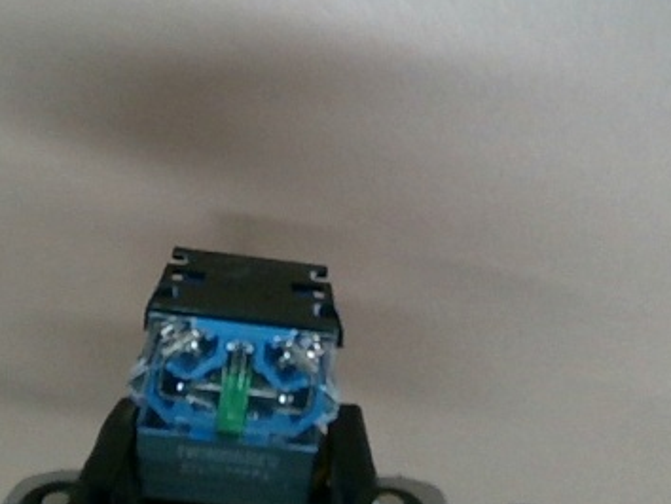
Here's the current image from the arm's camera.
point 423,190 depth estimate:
0.207 metres
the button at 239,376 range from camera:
0.130 metres
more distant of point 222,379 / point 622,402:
point 622,402
